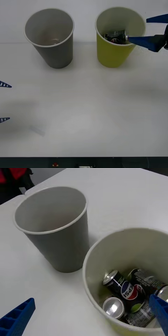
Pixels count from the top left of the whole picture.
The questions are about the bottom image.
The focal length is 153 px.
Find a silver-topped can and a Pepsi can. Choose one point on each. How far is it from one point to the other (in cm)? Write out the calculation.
Silver-topped can: pixel (113, 307), depth ≈ 34.8 cm
Pepsi can: pixel (122, 287), depth ≈ 37.5 cm
Difference in the image plane ≈ 4.8 cm
Depth difference = 37.5 - 34.8 = 2.7 cm
Distance = √(difference in the image plane² + depth difference²) = √(4.8² + 2.7²) = 5.5 cm
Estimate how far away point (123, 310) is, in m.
0.34
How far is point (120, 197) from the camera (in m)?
0.77
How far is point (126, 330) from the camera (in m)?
0.41
